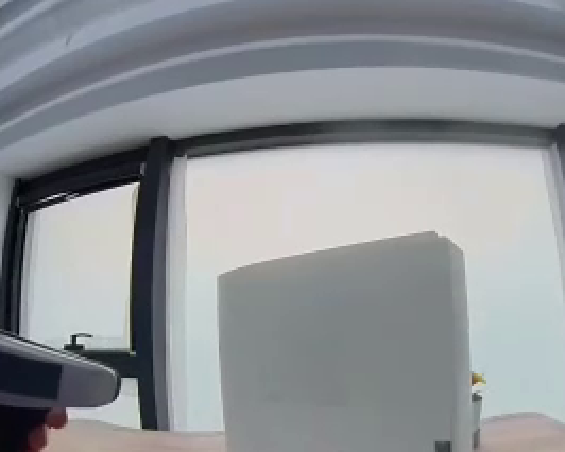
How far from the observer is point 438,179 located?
1.19 meters

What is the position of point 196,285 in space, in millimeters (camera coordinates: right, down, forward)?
(-342, 223, 1265)

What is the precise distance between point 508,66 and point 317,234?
90.7 cm

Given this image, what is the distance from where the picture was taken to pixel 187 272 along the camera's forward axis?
1290 mm

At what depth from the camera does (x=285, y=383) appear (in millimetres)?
247

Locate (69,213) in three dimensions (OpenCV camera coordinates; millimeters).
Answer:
(-1032, -98, 1510)

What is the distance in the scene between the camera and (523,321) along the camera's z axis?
94.2 centimetres

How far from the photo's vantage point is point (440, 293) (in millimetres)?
187

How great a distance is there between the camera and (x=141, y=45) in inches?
47.67

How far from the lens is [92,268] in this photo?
138.6 cm

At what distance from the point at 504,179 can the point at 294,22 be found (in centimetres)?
100.0

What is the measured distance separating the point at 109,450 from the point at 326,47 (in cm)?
129.3

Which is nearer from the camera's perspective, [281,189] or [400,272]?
[400,272]

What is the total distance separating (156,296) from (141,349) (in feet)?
0.68

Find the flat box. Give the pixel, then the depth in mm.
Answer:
(349, 349), 217 mm

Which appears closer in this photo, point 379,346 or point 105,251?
point 379,346

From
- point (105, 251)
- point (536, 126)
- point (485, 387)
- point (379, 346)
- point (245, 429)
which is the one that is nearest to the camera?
point (379, 346)

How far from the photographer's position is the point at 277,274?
27.9 cm
